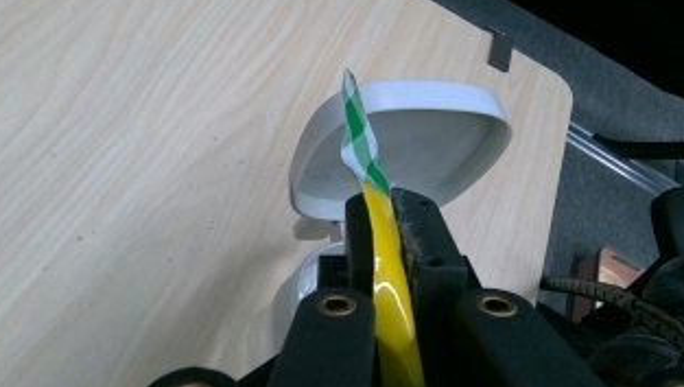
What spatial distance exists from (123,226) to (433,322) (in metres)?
0.244

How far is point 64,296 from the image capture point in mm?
253

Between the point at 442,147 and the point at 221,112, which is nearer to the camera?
the point at 442,147

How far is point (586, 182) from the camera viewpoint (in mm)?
1300

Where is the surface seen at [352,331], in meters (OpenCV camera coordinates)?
(0.002, 0.019, 0.066)

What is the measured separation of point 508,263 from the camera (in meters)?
0.349

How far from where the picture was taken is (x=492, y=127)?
0.541 ft

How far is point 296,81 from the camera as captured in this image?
0.364m

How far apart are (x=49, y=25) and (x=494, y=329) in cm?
36.4

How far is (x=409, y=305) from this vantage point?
8.3cm

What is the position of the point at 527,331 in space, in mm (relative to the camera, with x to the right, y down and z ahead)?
(26, 19, 65)

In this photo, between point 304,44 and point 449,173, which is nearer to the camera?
point 449,173

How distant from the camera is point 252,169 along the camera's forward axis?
1.050ft

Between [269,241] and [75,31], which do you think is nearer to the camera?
[269,241]

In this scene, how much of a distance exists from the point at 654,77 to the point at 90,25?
148.4cm

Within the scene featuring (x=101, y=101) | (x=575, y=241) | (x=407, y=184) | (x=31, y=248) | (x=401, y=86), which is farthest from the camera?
(x=575, y=241)

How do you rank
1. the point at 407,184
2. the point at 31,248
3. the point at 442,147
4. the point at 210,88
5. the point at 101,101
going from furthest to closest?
the point at 210,88 > the point at 101,101 > the point at 31,248 > the point at 407,184 > the point at 442,147

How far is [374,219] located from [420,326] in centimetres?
2.4

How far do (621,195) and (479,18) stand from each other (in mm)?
651

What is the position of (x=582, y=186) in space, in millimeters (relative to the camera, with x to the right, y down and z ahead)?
(658, -18, 1289)

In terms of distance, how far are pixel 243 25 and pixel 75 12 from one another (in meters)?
0.117

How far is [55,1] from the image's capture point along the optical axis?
1.090ft

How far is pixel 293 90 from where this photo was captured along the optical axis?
1.177 ft
